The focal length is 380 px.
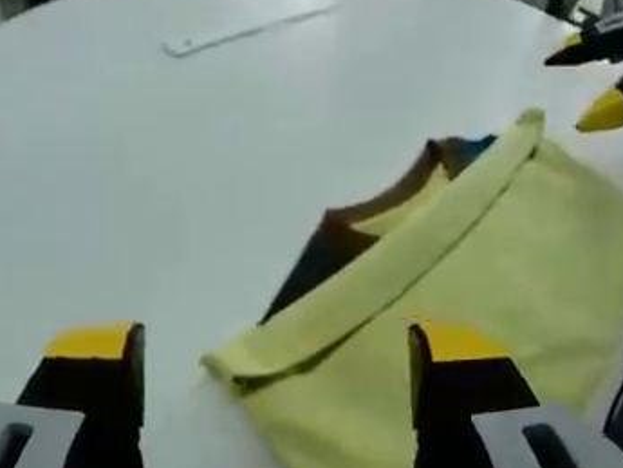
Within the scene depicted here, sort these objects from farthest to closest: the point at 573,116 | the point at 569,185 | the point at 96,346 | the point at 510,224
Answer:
the point at 573,116
the point at 569,185
the point at 510,224
the point at 96,346

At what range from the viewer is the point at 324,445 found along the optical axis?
0.170m

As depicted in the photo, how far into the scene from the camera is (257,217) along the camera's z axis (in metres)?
0.271

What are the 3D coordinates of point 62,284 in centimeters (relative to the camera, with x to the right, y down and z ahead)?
(-17.0, 4.3, 22.5)

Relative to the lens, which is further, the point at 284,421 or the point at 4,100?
the point at 4,100

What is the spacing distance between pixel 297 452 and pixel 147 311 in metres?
0.124

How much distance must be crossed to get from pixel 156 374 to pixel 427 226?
0.636 feet

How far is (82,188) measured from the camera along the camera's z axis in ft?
0.924

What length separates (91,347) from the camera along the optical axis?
0.090m

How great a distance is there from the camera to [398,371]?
0.199 metres

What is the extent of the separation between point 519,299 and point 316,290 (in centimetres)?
13.5

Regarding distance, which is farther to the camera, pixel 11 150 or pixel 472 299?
pixel 11 150

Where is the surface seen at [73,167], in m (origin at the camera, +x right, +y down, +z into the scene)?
(-0.216, -0.054, 0.297)

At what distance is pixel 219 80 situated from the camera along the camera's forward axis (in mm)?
390

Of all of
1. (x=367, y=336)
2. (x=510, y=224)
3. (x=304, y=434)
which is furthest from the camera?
(x=510, y=224)

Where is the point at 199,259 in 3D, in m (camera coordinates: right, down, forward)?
(-0.074, 0.018, 0.248)

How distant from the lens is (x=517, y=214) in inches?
10.66

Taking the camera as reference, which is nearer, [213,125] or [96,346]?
[96,346]

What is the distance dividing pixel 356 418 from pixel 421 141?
0.797 ft

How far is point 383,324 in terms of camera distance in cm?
21.6

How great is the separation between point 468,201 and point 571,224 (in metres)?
0.099

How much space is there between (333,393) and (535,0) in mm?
2424

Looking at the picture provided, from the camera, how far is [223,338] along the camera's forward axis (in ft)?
0.702
